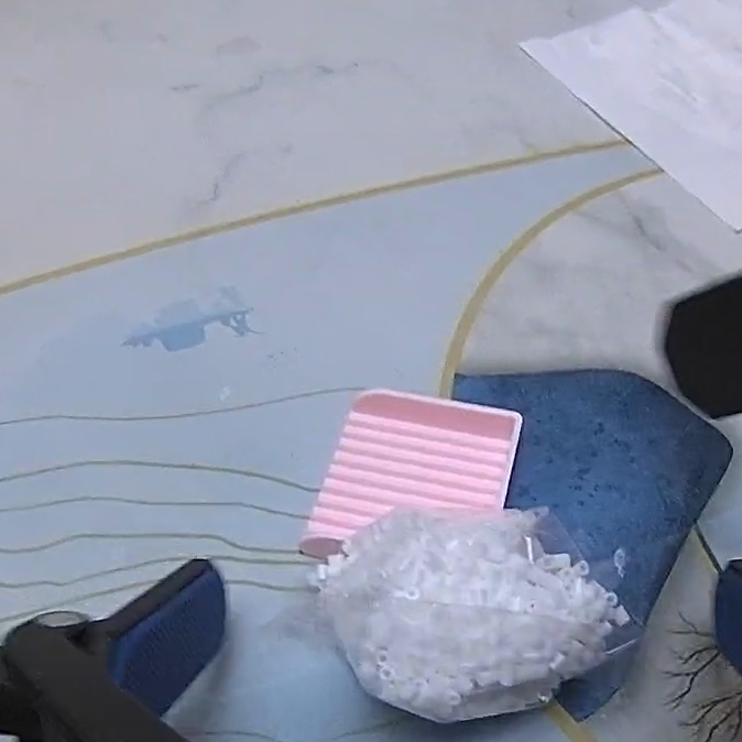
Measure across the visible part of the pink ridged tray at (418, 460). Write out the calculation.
Physical span ~ 4.3 cm
Opposite edges: (328, 469), (505, 500)
Span in the image = sqrt((505 - 328)**2 + (500 - 469)**2) = 180 px
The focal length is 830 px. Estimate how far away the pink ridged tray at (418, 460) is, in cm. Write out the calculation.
Distance = focal length * physical span / span in the image = 830 * 4.3 / 180 = 19.8 cm
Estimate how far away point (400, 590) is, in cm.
13.9
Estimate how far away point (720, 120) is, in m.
0.31
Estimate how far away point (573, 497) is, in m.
0.19
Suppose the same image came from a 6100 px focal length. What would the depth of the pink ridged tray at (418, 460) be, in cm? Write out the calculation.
Distance = focal length * physical span / span in the image = 6100 * 4.3 / 180 = 145.7 cm
